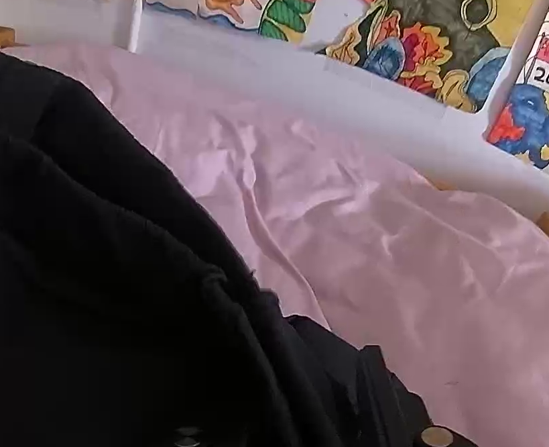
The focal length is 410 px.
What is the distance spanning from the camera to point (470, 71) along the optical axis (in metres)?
0.47

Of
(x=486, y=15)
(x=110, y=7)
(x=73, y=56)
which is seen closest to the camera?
(x=486, y=15)

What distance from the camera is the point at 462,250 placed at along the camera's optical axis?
1.209 feet

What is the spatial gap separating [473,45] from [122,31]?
52.3cm

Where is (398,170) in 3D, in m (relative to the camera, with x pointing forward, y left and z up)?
(0.495, -0.153, 0.068)

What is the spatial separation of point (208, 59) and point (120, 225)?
50.0 centimetres

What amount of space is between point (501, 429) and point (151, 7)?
669 mm

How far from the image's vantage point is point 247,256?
35.7 cm

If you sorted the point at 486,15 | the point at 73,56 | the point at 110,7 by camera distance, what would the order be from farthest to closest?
the point at 110,7 → the point at 73,56 → the point at 486,15

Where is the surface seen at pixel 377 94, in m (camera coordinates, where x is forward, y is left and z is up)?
(0.531, -0.136, 0.177)

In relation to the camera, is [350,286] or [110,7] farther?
[110,7]

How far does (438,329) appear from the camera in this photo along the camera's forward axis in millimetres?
302

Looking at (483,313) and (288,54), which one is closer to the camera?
(483,313)

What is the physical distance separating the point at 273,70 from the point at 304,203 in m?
0.24

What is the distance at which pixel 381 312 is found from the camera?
0.32m

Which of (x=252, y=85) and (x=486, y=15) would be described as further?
(x=252, y=85)

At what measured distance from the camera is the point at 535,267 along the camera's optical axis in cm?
34.5

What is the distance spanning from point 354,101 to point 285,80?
0.332 ft

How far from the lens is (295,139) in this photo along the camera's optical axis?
48.2cm

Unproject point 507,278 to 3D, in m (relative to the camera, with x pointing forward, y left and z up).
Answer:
(0.335, -0.213, -0.048)

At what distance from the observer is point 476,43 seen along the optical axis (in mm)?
448

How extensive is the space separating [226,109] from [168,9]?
214 mm

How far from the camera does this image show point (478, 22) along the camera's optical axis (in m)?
0.43
